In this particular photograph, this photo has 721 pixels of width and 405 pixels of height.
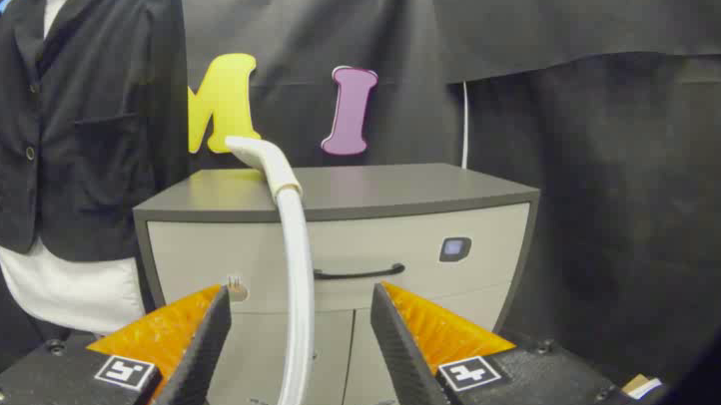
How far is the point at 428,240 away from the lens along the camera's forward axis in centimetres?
39.3

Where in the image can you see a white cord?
(465,128)

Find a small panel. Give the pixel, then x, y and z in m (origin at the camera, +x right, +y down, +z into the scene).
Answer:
[453, 247], at (0.123, 0.070, 0.406)

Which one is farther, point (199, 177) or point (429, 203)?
point (199, 177)

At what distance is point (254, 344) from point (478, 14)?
982 millimetres

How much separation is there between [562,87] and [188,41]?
1018 millimetres

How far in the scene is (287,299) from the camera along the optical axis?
1.278 ft

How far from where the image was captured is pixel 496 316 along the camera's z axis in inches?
18.62

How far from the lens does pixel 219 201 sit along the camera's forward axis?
380 millimetres

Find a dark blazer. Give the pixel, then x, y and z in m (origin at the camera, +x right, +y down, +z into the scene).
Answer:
(80, 107), at (-0.415, -0.150, 0.323)

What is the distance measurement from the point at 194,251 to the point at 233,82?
26.23 inches

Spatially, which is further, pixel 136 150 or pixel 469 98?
pixel 469 98

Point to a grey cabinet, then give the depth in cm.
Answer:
(340, 197), 40.9 cm

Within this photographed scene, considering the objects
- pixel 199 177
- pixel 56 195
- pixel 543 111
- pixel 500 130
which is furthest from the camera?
pixel 500 130

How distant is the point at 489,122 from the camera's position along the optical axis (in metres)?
0.879

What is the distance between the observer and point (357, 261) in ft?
1.251

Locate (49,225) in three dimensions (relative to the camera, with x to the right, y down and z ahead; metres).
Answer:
(-0.466, 0.067, 0.317)

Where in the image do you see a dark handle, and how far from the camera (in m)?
(358, 271), 0.387 m

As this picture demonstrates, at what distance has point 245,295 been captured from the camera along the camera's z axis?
1.224ft

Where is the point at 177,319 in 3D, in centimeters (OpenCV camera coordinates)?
(-6.6, 5.4, 10.0)

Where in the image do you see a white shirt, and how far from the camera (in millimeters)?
[74, 292], 350 millimeters

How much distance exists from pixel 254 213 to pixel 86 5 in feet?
1.633

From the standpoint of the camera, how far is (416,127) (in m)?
0.970
